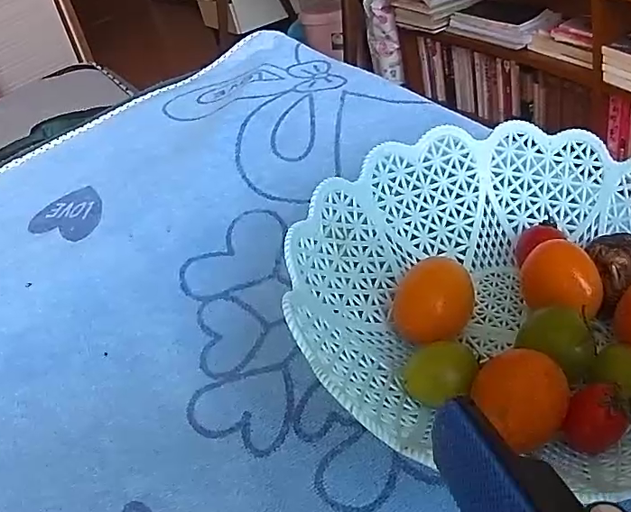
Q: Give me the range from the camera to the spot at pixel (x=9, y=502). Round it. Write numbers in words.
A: twenty-two centimetres
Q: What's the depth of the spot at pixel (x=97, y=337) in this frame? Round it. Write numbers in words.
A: thirty centimetres
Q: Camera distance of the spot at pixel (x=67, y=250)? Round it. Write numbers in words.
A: thirty-six centimetres
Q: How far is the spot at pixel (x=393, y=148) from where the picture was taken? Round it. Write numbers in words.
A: twenty-eight centimetres
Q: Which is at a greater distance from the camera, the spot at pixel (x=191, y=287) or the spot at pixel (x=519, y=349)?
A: the spot at pixel (x=191, y=287)
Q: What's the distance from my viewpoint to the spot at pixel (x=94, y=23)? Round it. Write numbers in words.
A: four hundred forty-one centimetres
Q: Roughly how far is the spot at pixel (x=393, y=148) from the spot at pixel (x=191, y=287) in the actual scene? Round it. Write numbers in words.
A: fourteen centimetres
